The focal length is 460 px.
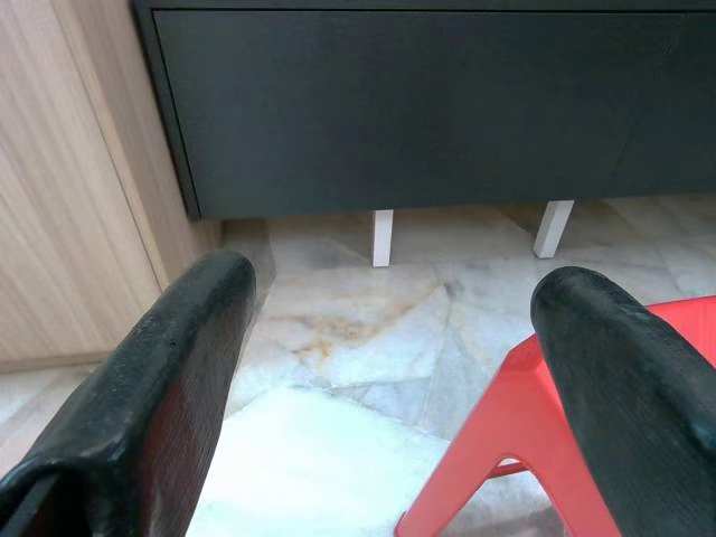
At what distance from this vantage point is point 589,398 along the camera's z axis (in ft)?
0.267

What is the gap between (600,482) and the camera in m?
0.079

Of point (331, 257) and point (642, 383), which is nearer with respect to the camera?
point (642, 383)

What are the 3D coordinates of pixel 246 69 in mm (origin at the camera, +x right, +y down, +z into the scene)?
(-170, -290, 655)

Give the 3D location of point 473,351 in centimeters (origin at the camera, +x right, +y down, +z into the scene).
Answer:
(21.7, 16.3, 88.0)

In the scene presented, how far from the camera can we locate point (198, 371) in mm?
71

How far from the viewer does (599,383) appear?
7.8cm

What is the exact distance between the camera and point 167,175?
69.3 centimetres

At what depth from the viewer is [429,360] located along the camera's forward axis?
0.864 m

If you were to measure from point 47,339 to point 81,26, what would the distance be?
19.20 inches

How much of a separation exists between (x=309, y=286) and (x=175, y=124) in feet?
1.469

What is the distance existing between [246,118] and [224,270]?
67.1 centimetres

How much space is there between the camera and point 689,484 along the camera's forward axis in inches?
2.33

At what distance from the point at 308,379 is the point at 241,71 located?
0.526 meters

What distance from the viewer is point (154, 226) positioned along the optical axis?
0.620m

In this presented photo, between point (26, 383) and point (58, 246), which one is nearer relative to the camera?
point (58, 246)

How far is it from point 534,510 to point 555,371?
0.684 m

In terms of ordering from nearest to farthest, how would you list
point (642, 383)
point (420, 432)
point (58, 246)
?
point (642, 383) < point (58, 246) < point (420, 432)

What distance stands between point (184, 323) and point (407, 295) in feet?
3.066

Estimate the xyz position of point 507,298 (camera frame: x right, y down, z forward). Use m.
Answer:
(0.320, 0.066, 0.997)

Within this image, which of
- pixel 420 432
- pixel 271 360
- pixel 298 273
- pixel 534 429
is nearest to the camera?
pixel 534 429

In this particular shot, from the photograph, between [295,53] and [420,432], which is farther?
[420,432]

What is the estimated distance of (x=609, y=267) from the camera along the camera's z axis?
3.562ft
